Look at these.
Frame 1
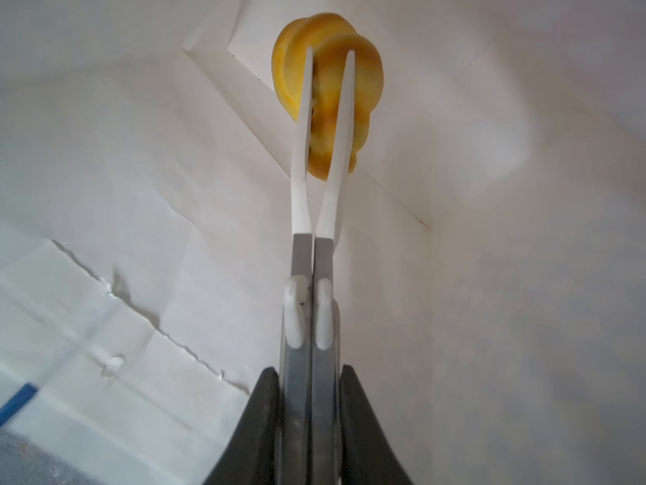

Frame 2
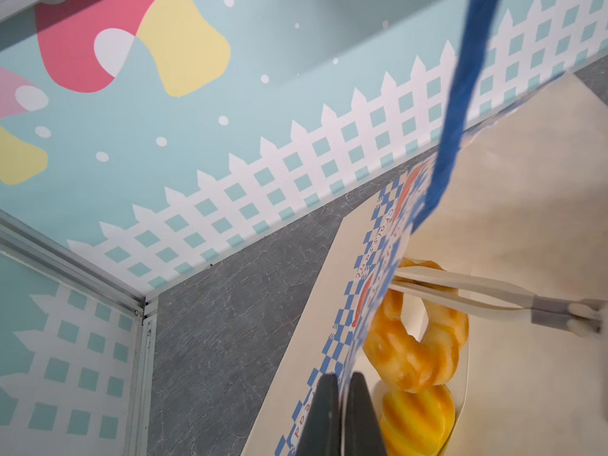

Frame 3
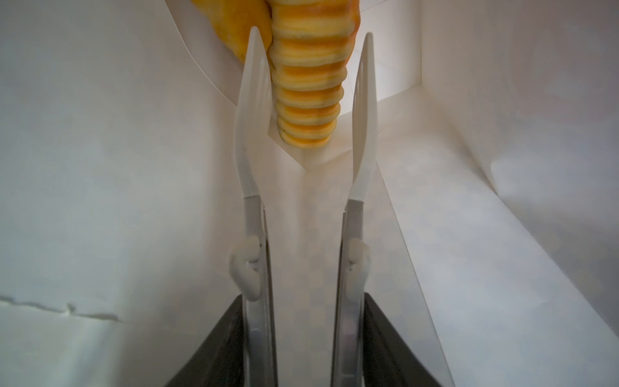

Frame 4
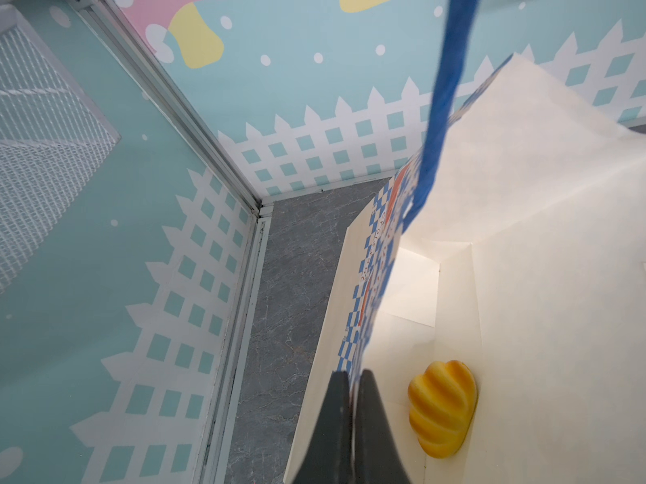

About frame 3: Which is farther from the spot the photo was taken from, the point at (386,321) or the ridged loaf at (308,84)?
ridged loaf at (308,84)

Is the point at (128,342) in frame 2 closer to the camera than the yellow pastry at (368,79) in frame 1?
Nope.

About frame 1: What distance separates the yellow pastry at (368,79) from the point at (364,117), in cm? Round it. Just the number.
2

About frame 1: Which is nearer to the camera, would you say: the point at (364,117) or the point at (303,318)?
point at (303,318)

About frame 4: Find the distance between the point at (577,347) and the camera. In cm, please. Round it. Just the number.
20

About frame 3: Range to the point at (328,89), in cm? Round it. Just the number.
17

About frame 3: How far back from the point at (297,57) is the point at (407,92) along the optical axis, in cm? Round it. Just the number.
9

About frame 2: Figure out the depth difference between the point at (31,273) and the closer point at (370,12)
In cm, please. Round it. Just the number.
9

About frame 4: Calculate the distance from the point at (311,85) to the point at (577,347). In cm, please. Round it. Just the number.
46

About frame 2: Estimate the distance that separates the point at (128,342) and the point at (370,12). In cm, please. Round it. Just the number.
70

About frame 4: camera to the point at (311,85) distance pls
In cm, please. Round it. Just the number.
45

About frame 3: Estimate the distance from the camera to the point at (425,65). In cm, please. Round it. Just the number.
22

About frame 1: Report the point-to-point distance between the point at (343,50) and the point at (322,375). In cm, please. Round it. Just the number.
14

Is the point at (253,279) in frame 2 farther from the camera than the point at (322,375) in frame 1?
Yep.

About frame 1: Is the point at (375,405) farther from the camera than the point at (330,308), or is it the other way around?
point at (375,405)

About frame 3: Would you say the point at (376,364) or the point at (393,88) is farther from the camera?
point at (393,88)

